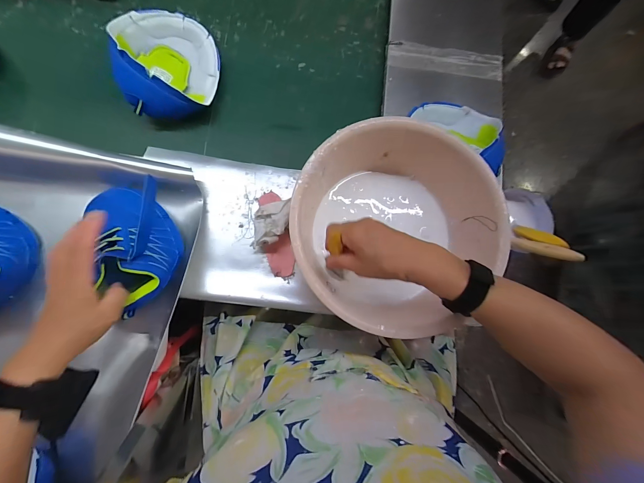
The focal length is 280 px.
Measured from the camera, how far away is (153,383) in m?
0.38

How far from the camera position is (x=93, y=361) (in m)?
0.43

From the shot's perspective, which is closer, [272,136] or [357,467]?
[357,467]

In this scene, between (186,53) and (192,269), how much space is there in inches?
17.24

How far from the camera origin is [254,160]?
1.834 ft

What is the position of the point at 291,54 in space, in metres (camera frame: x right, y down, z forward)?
(-0.065, -0.397, 0.595)

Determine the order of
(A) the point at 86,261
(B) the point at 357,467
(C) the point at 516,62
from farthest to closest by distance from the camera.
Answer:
1. (C) the point at 516,62
2. (A) the point at 86,261
3. (B) the point at 357,467

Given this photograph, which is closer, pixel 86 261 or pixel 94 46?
pixel 86 261

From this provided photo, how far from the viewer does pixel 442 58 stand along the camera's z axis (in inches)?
23.16

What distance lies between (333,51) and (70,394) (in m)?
0.72

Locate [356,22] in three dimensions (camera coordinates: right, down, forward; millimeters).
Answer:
(77, -486, 623)

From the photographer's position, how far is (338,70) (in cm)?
59.7

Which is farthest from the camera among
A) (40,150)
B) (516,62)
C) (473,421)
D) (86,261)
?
(516,62)

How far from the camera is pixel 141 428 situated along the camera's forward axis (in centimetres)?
33.8

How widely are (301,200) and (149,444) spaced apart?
16.52 inches

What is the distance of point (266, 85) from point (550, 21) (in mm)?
2017

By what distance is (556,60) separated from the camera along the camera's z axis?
1.54 meters

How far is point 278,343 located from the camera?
1.638ft

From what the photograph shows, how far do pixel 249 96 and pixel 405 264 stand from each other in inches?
18.62

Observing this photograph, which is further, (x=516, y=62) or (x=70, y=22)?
(x=516, y=62)

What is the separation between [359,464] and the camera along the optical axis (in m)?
0.22

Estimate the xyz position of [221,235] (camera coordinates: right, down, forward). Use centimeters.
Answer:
(-17.5, -1.1, 49.2)

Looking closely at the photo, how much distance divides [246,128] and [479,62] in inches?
19.93
